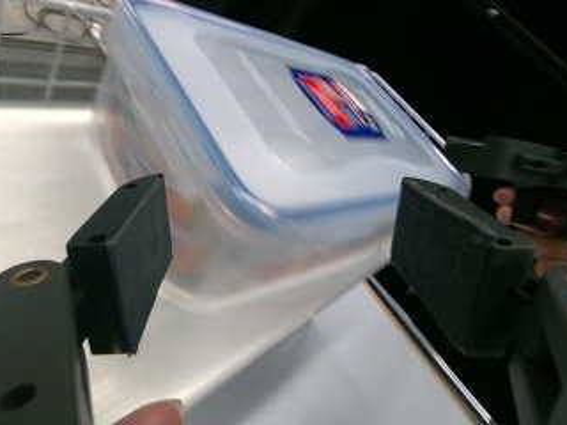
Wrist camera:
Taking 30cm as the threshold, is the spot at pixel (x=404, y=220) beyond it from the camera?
nope
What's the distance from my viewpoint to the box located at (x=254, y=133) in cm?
14.0
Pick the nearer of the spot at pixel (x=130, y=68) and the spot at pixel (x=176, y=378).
spot at pixel (x=130, y=68)
